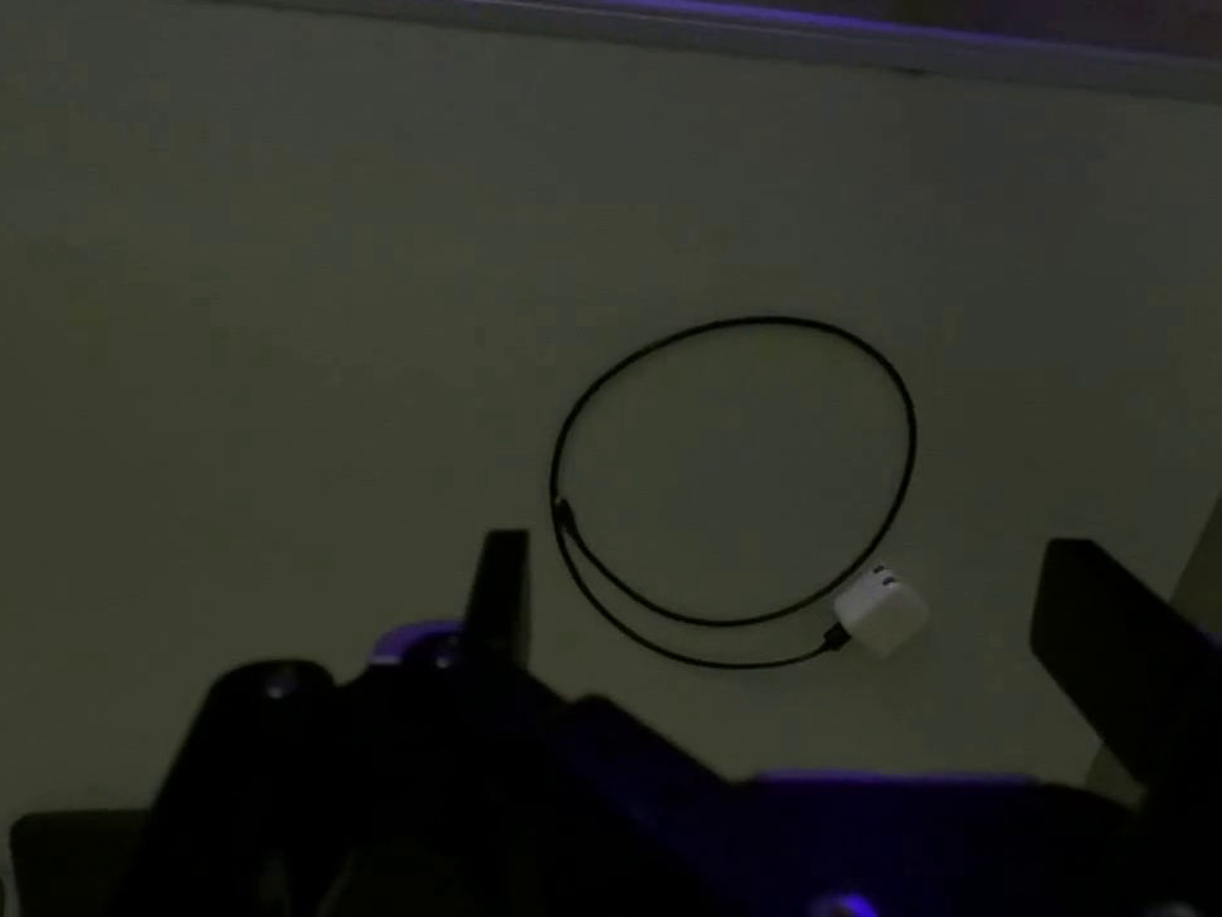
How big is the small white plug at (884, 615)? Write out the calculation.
True span ~ 5.0 cm
Opposite edges: (851, 582), (908, 640)
Span in the image = sqrt((908 - 851)**2 + (640 - 582)**2) = 81 px
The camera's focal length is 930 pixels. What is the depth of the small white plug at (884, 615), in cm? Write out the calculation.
Depth = focal length * true span / span in the image = 930 * 5.0 / 81 = 57.4 cm
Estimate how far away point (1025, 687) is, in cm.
67.5
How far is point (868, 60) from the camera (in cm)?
44.3
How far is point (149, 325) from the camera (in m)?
0.445
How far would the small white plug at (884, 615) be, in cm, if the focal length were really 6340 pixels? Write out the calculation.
Depth = focal length * true span / span in the image = 6340 * 5.0 / 81 = 391.4 cm
